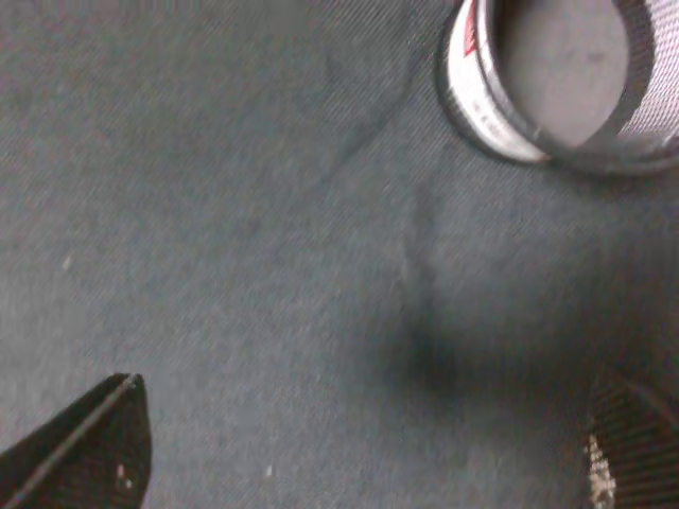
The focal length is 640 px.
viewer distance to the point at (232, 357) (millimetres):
296
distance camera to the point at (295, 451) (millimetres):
301
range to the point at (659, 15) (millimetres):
258
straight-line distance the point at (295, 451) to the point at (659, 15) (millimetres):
242
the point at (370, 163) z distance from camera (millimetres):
287
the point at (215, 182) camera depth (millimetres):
287
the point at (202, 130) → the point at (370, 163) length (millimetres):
76
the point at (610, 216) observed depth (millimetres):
290
